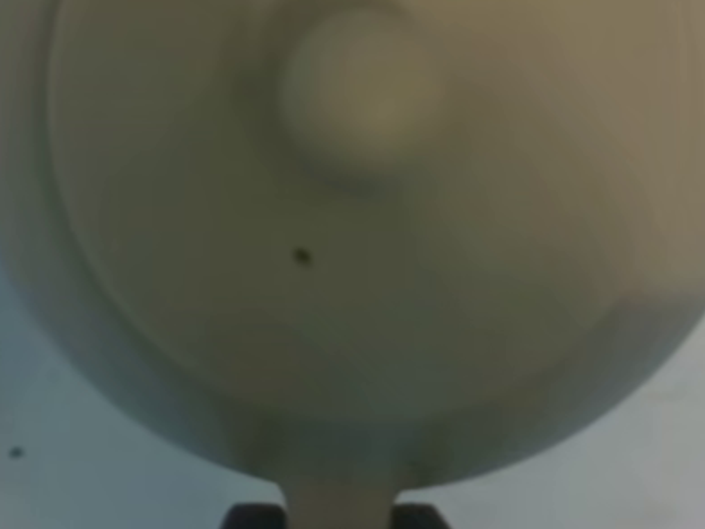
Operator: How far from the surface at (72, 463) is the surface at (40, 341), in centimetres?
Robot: 3.5 centimetres
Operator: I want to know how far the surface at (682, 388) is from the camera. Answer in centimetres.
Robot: 25.0 centimetres
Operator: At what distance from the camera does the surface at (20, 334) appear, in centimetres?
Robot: 26.7 centimetres
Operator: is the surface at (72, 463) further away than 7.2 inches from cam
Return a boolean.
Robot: true
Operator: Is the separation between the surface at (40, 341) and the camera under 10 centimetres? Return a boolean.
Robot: false
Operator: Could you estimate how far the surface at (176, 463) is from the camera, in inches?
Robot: 10.7 inches
